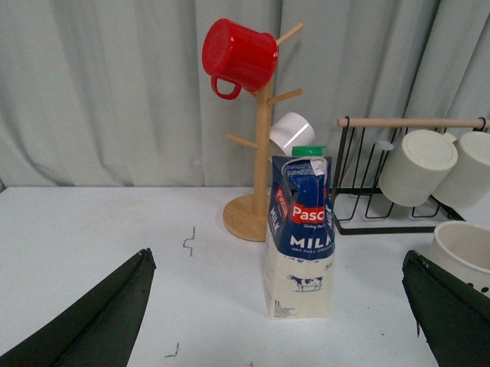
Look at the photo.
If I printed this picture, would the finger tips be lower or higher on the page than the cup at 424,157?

lower

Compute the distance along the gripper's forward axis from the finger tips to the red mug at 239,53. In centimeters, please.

29.5 centimeters

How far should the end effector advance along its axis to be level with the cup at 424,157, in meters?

0.305 meters

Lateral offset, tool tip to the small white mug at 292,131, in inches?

2.5 inches to the right

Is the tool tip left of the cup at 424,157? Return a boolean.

true

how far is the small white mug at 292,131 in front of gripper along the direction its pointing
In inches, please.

14.7 inches

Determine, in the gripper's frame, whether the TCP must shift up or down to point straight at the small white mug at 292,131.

down

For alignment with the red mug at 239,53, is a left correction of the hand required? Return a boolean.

true

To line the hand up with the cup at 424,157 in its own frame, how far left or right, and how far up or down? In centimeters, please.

23.9 centimeters to the right, 10.3 centimeters down

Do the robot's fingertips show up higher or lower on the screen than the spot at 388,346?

higher

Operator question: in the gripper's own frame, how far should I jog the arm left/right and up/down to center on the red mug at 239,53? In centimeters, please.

1.5 centimeters to the left, 2.9 centimeters up

